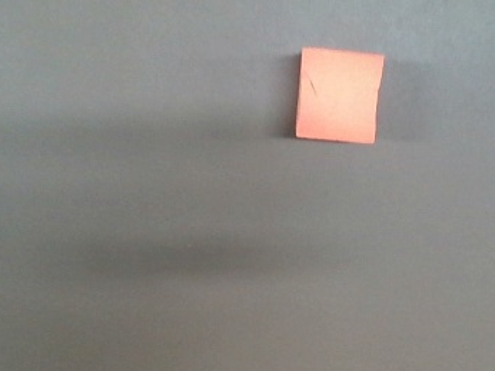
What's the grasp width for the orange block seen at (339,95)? approximately 2.4in
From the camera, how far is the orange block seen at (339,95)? approximately 16.3in
